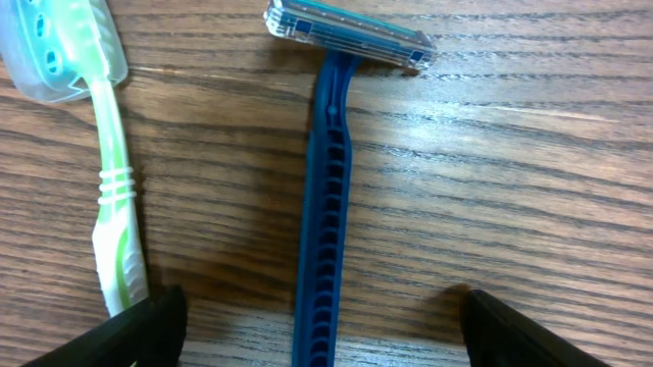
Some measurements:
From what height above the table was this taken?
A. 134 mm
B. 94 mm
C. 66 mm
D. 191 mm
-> B. 94 mm
